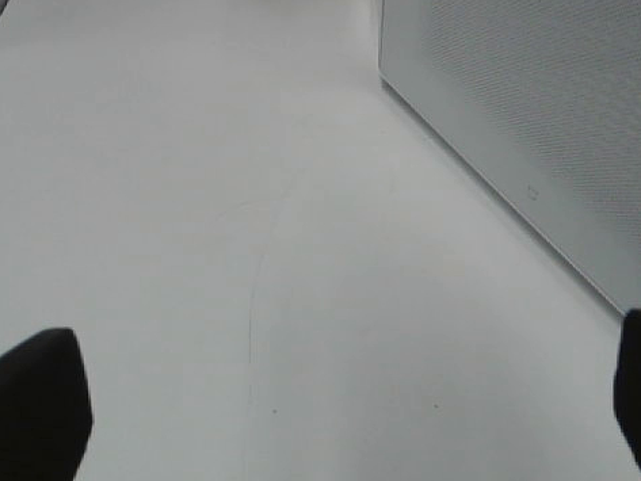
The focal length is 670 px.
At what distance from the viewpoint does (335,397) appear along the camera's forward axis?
0.394 meters

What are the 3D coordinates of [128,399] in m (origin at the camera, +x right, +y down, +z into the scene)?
(-0.111, 0.091, 0.399)

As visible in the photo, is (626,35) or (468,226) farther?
(468,226)

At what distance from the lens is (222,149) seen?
527mm

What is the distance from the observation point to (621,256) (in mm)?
387

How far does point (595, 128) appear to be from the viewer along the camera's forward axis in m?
0.359

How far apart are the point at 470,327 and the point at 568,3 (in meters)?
0.198

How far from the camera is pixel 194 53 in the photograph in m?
0.606

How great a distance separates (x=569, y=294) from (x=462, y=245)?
7.6cm

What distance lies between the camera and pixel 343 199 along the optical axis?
1.605ft

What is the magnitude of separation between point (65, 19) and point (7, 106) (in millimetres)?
126

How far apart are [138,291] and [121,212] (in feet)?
0.243

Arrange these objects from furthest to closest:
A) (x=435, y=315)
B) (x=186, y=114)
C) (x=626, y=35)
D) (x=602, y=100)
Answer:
(x=186, y=114), (x=435, y=315), (x=602, y=100), (x=626, y=35)

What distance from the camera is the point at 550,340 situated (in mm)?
411

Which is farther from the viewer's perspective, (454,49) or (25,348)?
(454,49)

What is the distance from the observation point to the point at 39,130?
0.547m

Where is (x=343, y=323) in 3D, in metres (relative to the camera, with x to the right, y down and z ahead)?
(0.015, 0.052, 0.425)

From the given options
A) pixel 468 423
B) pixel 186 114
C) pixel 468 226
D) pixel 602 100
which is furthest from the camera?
pixel 186 114

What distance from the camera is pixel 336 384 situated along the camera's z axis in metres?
0.399

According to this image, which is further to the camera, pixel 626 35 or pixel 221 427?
pixel 221 427

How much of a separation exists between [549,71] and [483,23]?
0.061 meters

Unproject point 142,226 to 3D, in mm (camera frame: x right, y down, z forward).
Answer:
(-125, -10, 480)

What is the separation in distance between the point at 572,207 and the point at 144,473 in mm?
292
